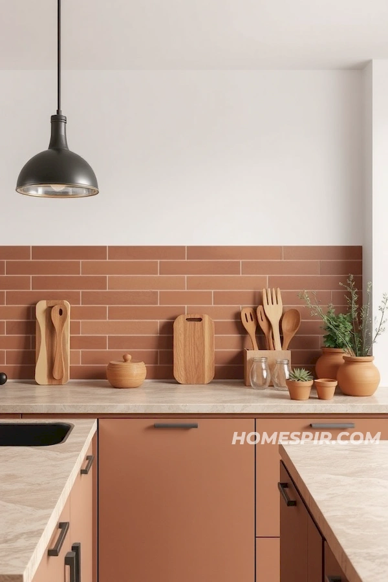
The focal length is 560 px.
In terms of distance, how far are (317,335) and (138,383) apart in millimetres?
1056

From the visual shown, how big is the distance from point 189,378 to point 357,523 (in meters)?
1.92

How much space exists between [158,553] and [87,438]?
85 centimetres

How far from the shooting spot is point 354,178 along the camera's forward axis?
10.5ft

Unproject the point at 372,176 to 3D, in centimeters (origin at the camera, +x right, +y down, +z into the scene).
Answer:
(98, -63, 308)

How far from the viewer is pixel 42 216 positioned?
3189mm

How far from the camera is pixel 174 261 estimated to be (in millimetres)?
3201

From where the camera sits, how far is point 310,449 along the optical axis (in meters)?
1.84

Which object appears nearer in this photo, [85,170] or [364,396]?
[85,170]

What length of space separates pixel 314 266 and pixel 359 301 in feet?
1.07

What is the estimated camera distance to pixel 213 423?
254 cm

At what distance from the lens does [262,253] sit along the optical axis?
3.21 m

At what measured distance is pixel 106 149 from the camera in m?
3.19

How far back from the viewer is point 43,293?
3.20 meters

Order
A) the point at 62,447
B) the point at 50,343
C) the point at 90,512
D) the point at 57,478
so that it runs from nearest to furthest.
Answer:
the point at 57,478 → the point at 62,447 → the point at 90,512 → the point at 50,343

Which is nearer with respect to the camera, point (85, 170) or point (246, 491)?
point (85, 170)

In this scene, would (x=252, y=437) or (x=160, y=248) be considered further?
(x=160, y=248)

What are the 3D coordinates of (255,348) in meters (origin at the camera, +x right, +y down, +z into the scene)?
(0.34, 0.32, 3.08)

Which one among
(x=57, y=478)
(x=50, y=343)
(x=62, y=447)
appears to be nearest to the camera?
(x=57, y=478)

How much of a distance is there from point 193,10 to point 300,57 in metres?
0.78

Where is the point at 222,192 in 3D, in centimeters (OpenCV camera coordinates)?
(16, -57, 320)

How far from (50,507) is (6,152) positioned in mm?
2389

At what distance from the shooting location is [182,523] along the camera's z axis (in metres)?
2.52
